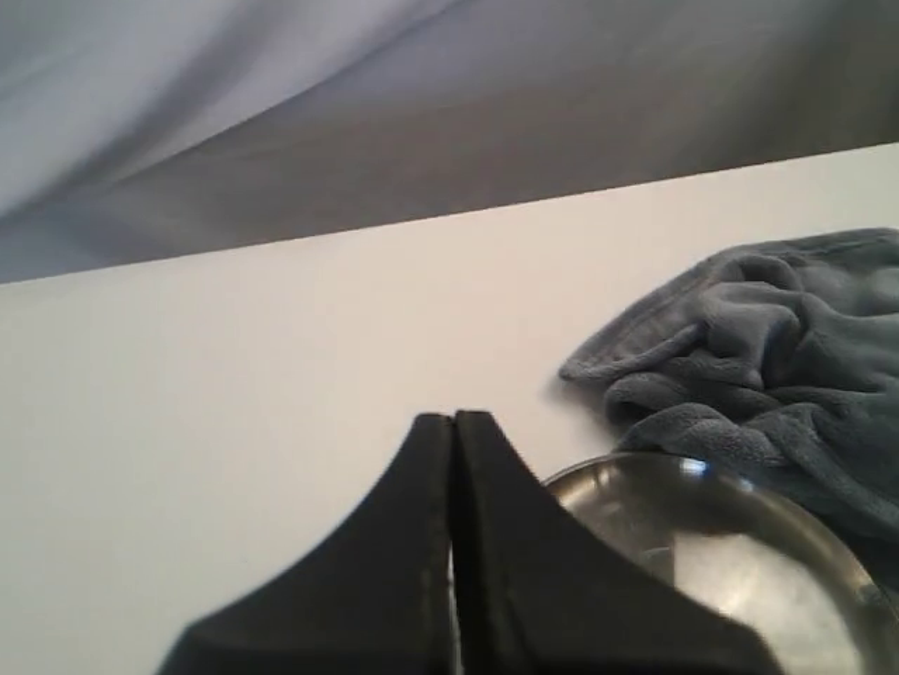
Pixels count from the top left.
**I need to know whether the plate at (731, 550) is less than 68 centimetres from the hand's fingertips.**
Yes

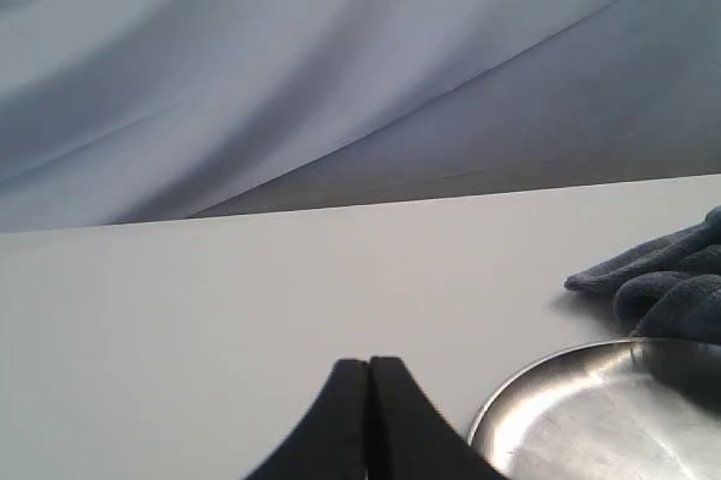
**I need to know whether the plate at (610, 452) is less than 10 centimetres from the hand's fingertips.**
No

